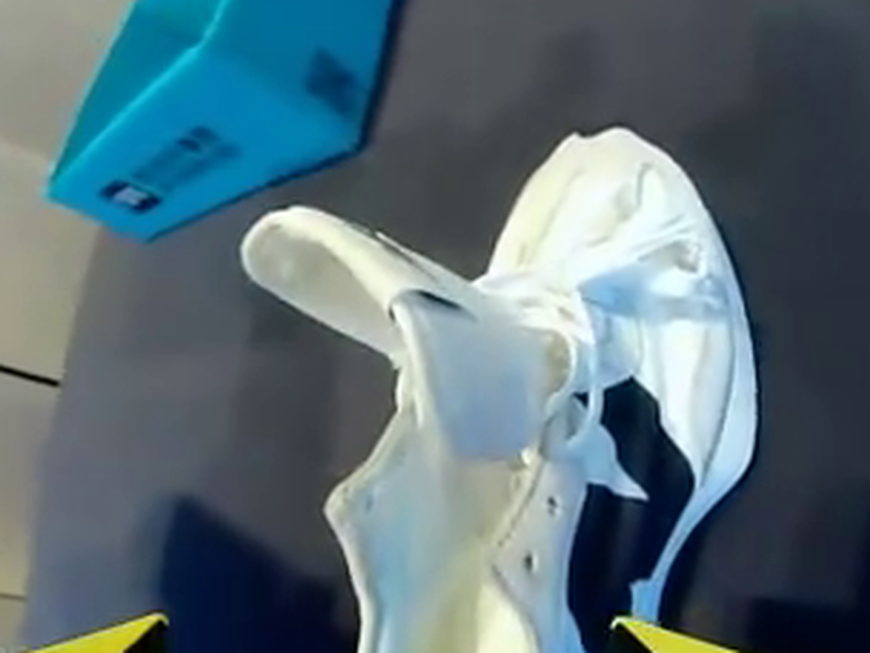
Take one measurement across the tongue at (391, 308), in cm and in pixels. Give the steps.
True span ≈ 8.0 cm
Edge pixels: (271, 212), (540, 427)
Span in the image = √((540 − 271)² + (427 − 212)²) = 344 px
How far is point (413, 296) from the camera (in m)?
0.106
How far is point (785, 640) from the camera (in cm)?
17.6
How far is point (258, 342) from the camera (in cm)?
43.6
